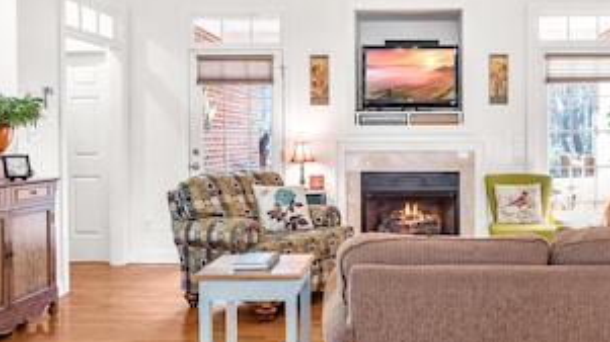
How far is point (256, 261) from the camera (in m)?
2.893
